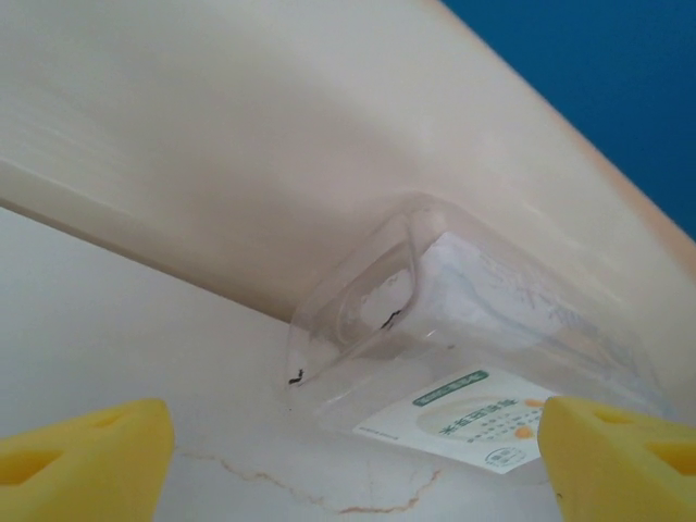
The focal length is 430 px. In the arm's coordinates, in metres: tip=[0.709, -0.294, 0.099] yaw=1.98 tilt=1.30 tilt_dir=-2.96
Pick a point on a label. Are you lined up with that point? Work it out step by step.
Label: at (476, 418)
Where the gripper would land if lowered vertically: (222, 491)
Offset right in the picture: about 0.069 m
Offset up in the picture: about 0.025 m
Picture right, in the arm's axes = (cos(yaw), sin(yaw)) = (cos(1.98), sin(1.98)) = (-0.398, 0.917)
Picture up, in the arm's axes = (-sin(yaw), cos(yaw)) = (-0.917, -0.398)
Move = offset right * picture right + offset up * picture up = 0.069 * (-0.398, 0.917) + 0.025 * (-0.917, -0.398) = (-0.050, 0.053) m
Target = tip + move = (0.709, -0.294) + (-0.050, 0.053) = (0.659, -0.241) m
Length of the move = sqrt((-0.050)^2 + 0.053^2) = 0.073 m
Lined up (within 0.02 m)? 0.073 >= 0.02, so no
